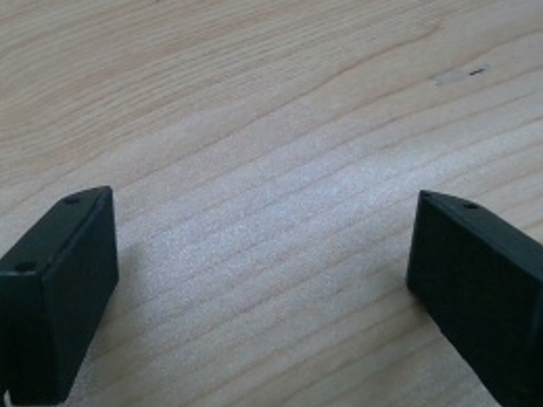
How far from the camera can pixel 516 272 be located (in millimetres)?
68

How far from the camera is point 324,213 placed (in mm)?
117

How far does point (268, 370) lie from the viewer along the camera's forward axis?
0.098m

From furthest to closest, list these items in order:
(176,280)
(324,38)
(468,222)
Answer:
(324,38), (176,280), (468,222)

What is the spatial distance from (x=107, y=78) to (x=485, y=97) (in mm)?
113

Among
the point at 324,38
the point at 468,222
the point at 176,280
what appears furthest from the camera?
the point at 324,38

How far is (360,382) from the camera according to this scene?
9.9 cm

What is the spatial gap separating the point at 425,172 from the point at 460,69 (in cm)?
4.2

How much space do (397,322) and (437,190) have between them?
0.124ft

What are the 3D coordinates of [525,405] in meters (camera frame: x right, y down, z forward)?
(0.035, 0.029, 0.068)

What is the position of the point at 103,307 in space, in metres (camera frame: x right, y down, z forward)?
(-0.031, 0.019, 0.082)

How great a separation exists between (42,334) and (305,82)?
0.339ft

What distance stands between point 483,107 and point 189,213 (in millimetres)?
92

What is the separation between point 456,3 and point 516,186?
7.3 centimetres

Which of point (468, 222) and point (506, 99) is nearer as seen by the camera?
point (468, 222)

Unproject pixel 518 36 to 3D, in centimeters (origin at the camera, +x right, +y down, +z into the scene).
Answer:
(7.9, -5.4, 15.5)

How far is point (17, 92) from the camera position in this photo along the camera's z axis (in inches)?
4.92

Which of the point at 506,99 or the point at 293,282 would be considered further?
the point at 506,99

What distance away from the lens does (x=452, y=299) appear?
8.3 centimetres

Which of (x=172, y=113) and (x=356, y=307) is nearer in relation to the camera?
(x=356, y=307)

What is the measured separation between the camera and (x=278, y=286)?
0.107 meters

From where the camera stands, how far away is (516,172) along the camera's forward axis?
0.423 feet

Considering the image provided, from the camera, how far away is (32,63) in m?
0.131
